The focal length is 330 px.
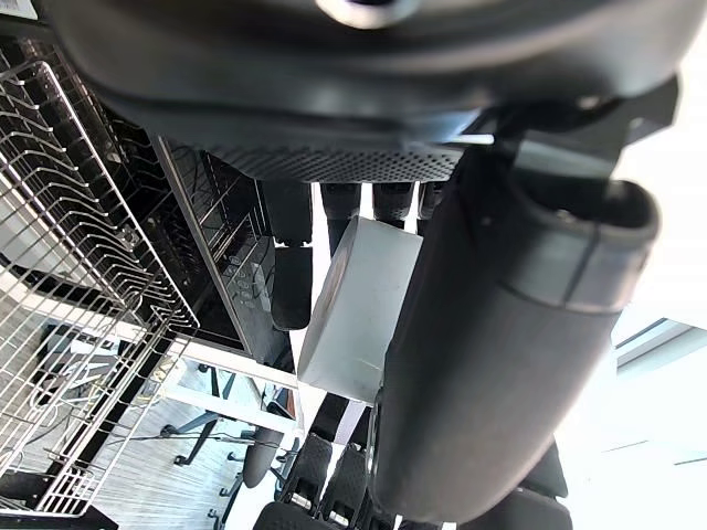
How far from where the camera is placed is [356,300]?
0.390 feet

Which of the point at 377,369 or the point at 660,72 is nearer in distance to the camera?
the point at 660,72

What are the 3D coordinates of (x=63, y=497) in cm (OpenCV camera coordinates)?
(-42.0, 29.3, 43.9)

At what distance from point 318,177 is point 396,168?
23 mm

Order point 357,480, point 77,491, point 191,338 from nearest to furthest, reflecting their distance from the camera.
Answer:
point 357,480 < point 77,491 < point 191,338

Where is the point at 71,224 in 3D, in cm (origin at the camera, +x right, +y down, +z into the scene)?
(-39.9, -7.7, 43.5)

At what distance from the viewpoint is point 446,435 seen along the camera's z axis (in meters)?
0.055

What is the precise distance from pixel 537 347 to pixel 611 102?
34 mm

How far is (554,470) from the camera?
3.74 inches

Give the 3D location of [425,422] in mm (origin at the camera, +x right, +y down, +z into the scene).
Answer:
(9, 24, 56)

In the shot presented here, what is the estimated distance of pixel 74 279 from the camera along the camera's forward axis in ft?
1.853

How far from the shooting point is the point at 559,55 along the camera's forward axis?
3.8 cm

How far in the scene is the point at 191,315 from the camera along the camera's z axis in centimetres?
61.3

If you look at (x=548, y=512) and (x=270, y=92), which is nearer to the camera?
(x=270, y=92)

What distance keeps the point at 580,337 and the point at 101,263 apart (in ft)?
2.036

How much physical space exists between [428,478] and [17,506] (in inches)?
23.40

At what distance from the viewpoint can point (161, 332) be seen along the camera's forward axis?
62.8 centimetres

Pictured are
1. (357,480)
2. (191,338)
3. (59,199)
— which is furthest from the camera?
(191,338)

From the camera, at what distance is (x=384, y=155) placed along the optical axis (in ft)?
0.268

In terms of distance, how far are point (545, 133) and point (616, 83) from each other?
0.40 inches

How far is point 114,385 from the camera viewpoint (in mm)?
565

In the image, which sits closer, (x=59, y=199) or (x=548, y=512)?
(x=548, y=512)

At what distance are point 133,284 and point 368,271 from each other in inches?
22.24
